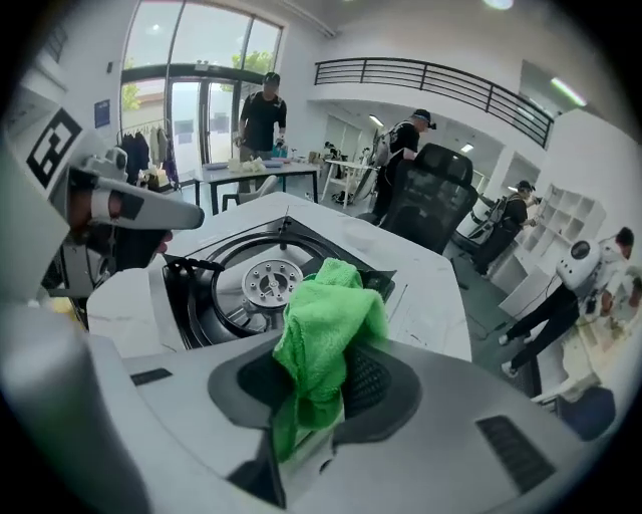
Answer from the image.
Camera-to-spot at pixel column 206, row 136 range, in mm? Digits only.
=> 2371
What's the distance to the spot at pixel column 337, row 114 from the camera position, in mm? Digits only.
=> 4152
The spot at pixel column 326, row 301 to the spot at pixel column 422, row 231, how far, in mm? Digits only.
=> 994
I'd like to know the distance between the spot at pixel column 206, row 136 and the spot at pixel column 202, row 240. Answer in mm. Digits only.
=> 4032
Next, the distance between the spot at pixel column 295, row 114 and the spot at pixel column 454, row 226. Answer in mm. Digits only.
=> 4772
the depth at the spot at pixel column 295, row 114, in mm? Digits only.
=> 3291
